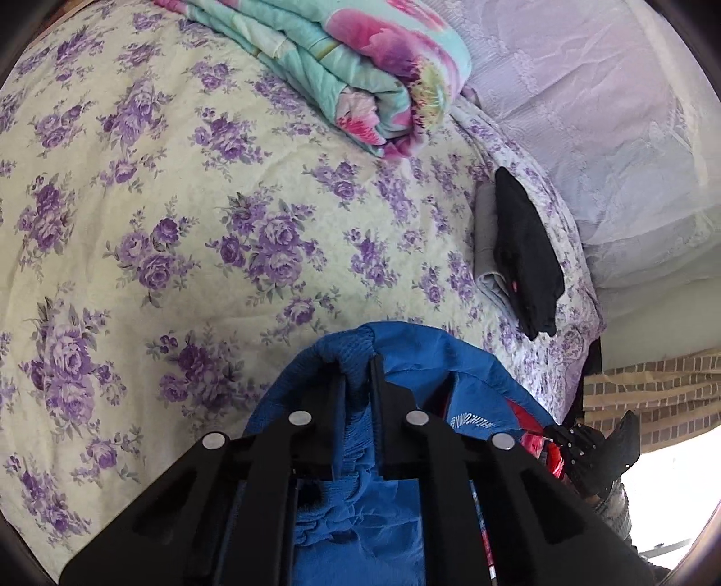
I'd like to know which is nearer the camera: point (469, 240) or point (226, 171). point (226, 171)
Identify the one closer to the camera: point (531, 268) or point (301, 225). point (301, 225)
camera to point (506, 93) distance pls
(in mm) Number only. 434
